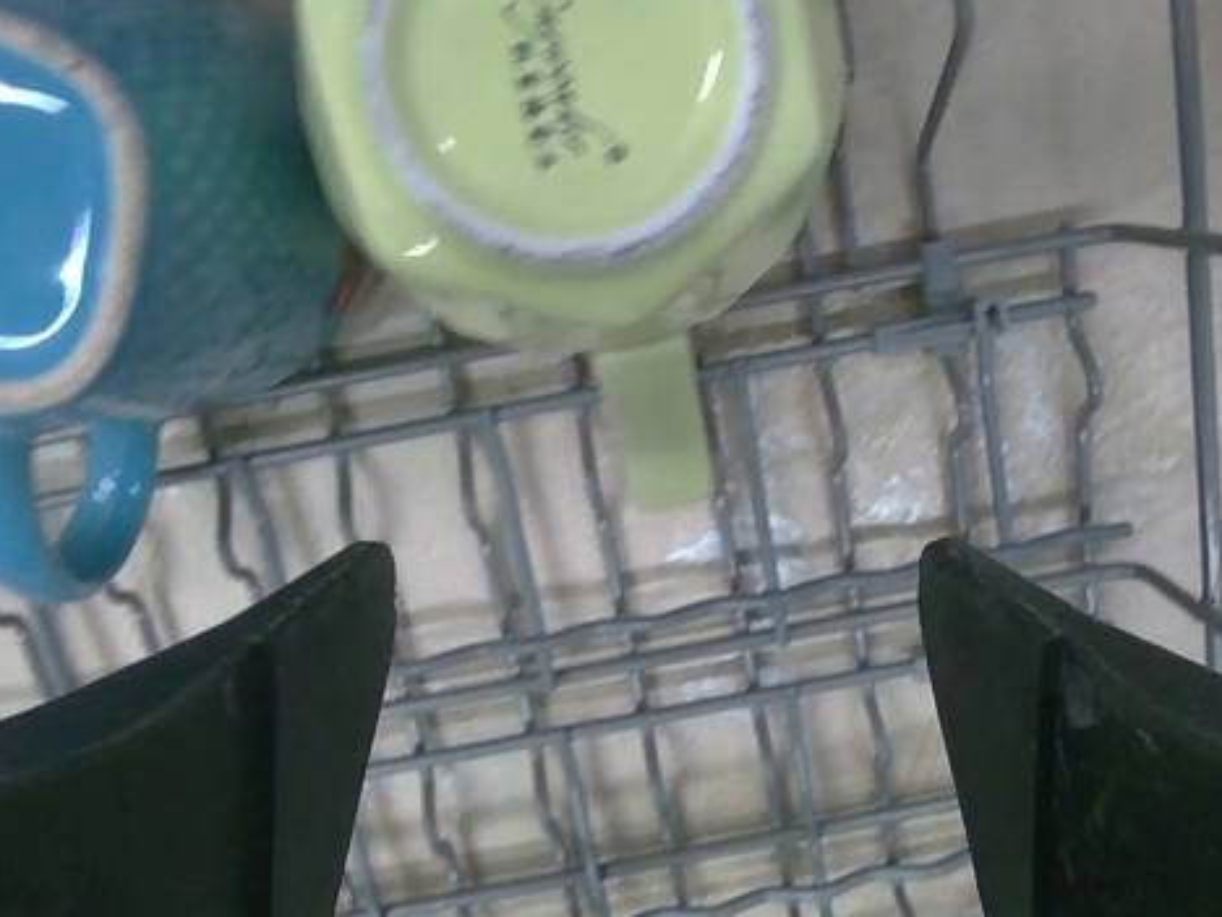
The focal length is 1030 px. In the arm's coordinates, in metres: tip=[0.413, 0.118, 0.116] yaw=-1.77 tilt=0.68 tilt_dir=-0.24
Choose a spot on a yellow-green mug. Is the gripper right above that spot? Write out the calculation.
Yellow-green mug: at (573, 50)
Going straight down, the gripper lands at: (650, 506)
Offset right in the picture ≈ -0.010 m
Offset up in the picture ≈ 0.067 m
Picture right, in the arm's axes = (cos(yaw), sin(yaw)) = (cos(-1.77), sin(-1.77)) = (-0.198, -0.980)
Picture up, in the arm's axes = (-sin(yaw), cos(yaw)) = (0.980, -0.198)
Move = offset right × picture right + offset up × picture up = -0.010 × (-0.198, -0.980) + 0.067 × (0.980, -0.198) = (0.068, -0.003) m
New position = tip + move = (0.413, 0.118) + (0.068, -0.003) = (0.481, 0.115) m
Length of the move = √(0.068² + (-0.003)²) = 0.068 m
Lined up (within 0.02 m)? 0.068 ≥ 0.02, so no
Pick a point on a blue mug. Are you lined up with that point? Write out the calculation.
Blue mug: at (74, 225)
Going straight down, the gripper lands at: (650, 506)
Offset right in the picture ≈ -0.072 m
Offset up in the picture ≈ 0.048 m
Picture right, in the arm's axes = (cos(yaw), sin(yaw)) = (cos(-1.77), sin(-1.77)) = (-0.198, -0.980)
Picture up, in the arm's axes = (-sin(yaw), cos(yaw)) = (0.980, -0.198)
Move = offset right × picture right + offset up × picture up = -0.072 × (-0.198, -0.980) + 0.048 × (0.980, -0.198) = (0.061, 0.061) m
New position = tip + move = (0.413, 0.118) + (0.061, 0.061) = (0.474, 0.179) m
Length of the move = √(0.061² + 0.061²) = 0.086 m
Lined up (within 0.02 m)? 0.086 ≥ 0.02, so no
